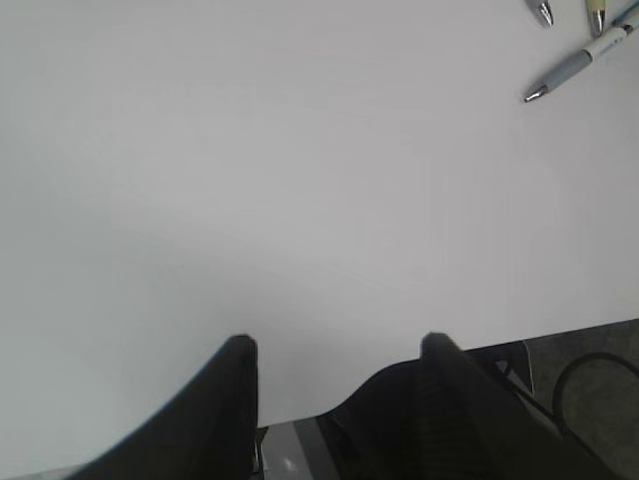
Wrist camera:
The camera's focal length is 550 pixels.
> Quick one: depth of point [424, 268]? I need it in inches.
approximately 15 in
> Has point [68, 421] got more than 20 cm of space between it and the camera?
yes
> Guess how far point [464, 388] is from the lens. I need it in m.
approximately 0.09 m
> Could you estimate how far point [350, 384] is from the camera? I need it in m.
approximately 0.38 m
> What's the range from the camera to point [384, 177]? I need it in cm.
approximately 37 cm
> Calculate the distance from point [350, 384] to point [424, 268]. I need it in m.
approximately 0.09 m
